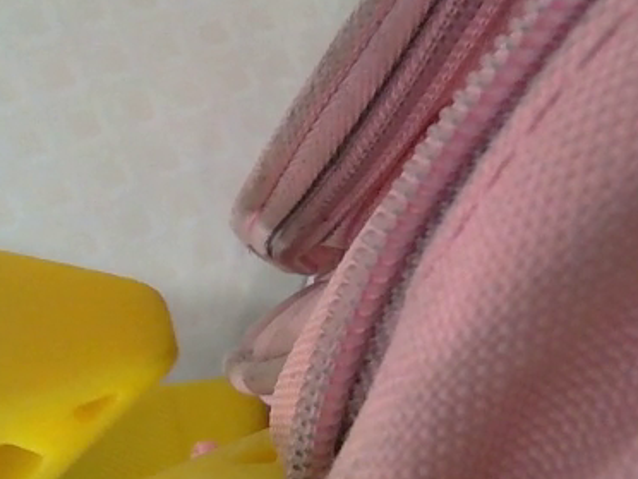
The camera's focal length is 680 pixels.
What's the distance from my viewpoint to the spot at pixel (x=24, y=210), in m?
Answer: 0.598 m
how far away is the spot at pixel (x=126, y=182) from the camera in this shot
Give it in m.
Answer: 0.629 m
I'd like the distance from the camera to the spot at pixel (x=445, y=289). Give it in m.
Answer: 0.060 m
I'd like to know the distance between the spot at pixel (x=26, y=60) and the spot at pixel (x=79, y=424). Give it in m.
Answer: 0.582 m
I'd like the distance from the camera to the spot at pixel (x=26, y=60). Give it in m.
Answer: 0.593 m
